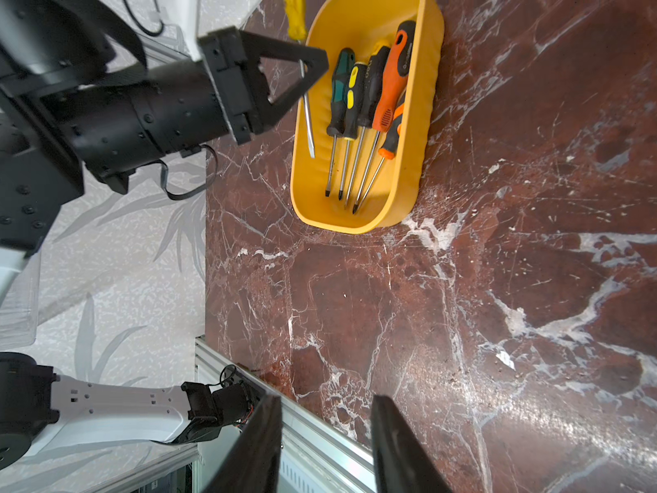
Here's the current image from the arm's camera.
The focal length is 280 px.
### how far do the fingers have to go forward to get to the yellow storage box near (408, 187)
A) 21 cm
B) 13 cm
A

### The yellow storage box near (408, 187), left of the hand or right of it?
A) left
B) right
B

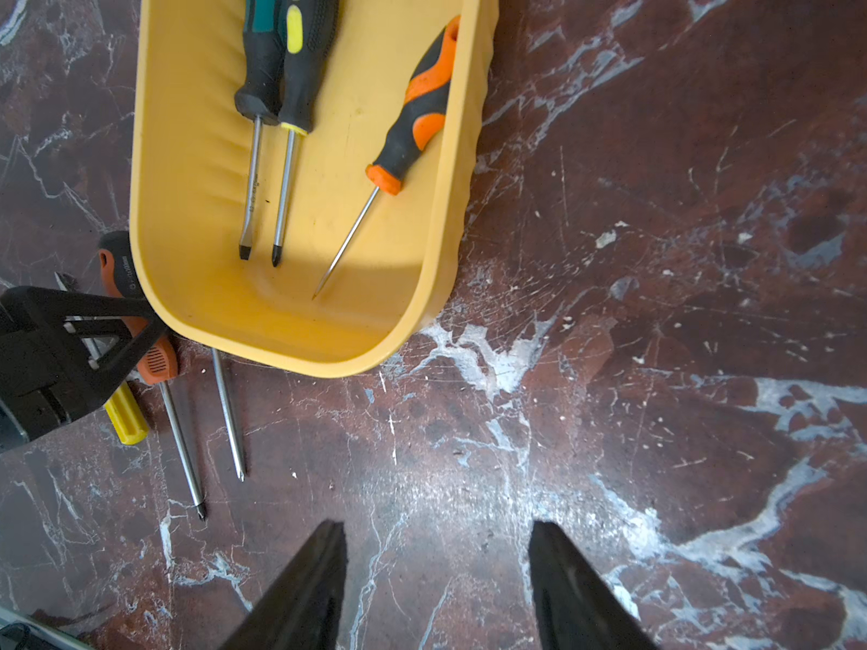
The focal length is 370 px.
### how far do the fingers have to go forward to get to the yellow-handled screwdriver near (124, 418)
A) 10 cm
B) 15 cm
C) 6 cm
D) 4 cm
B

### The yellow-handled screwdriver near (124, 418), left of the hand or right of it?
A) left
B) right
A

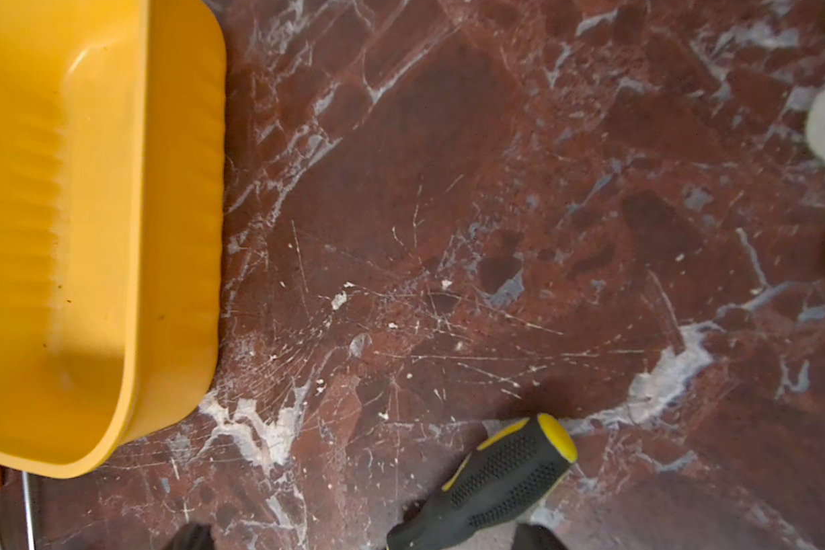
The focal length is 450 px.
### how far do the fingers have to go forward to get to the black-and-yellow screwdriver near (485, 494)
A) 5 cm
B) 4 cm
A

### The black-and-yellow screwdriver near (485, 494), left of the hand or right of it?
A) left
B) right
B

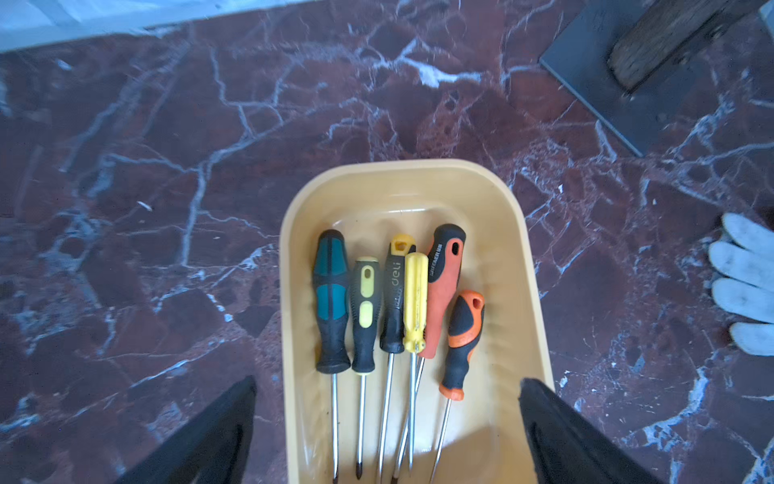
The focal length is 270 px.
### how far do the fingers have to go forward to get to the screwdrivers
A) 10 cm
B) 16 cm
C) 4 cm
D) 6 cm
A

### The storage box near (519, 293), left of the hand or right of it?
A) right
B) left
A

